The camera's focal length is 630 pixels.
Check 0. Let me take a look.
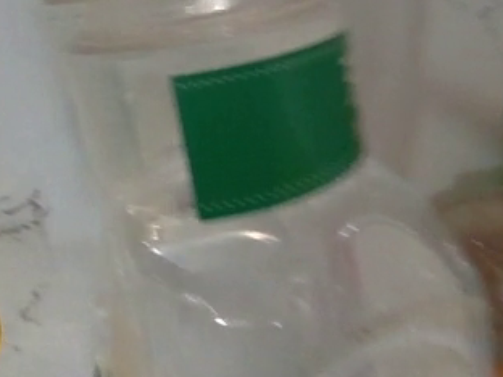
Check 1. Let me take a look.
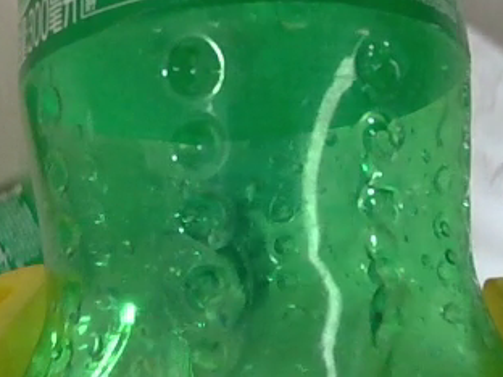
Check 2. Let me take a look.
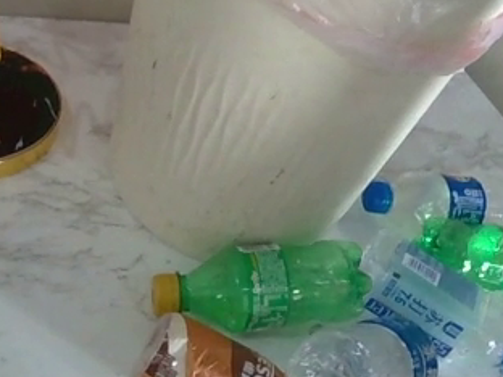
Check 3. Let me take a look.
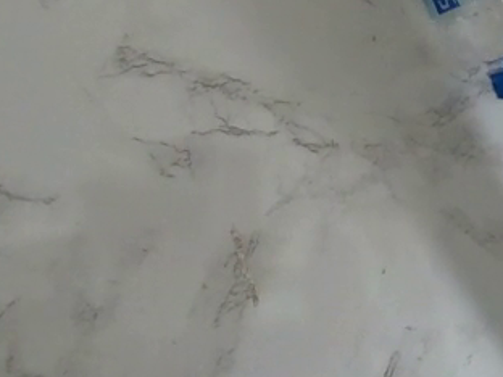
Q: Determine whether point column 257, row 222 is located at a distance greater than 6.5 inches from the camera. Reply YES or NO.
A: YES
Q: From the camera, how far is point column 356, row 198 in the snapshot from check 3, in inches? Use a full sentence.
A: The distance from the camera to point column 356, row 198 in the snapshot from check 3 is 12.9 inches.
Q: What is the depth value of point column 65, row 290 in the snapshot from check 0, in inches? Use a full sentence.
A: Relative to the camera, point column 65, row 290 in the snapshot from check 0 sits at a depth of 4.9 inches.
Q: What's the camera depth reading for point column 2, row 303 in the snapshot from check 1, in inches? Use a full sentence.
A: Point column 2, row 303 in the snapshot from check 1 is at a depth of 3.3 inches.
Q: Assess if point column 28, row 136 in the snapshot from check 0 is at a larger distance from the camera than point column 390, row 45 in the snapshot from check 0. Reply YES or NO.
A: NO
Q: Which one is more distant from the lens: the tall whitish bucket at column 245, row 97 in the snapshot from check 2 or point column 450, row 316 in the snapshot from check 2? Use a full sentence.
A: Between the tall whitish bucket at column 245, row 97 in the snapshot from check 2 and point column 450, row 316 in the snapshot from check 2, the more distant from the lens is point column 450, row 316 in the snapshot from check 2.
